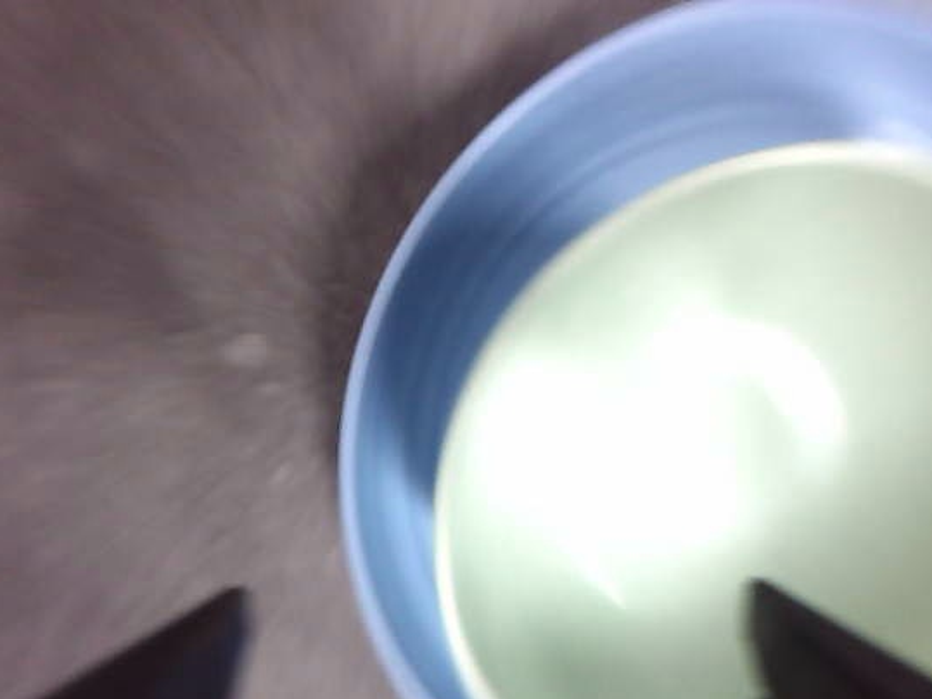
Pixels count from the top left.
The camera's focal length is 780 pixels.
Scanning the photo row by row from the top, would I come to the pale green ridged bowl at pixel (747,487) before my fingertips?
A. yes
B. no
A

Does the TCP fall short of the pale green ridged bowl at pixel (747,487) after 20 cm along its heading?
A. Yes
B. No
B

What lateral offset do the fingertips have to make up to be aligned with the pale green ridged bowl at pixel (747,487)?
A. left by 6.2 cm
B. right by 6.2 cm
B

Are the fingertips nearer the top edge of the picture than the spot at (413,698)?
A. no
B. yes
B

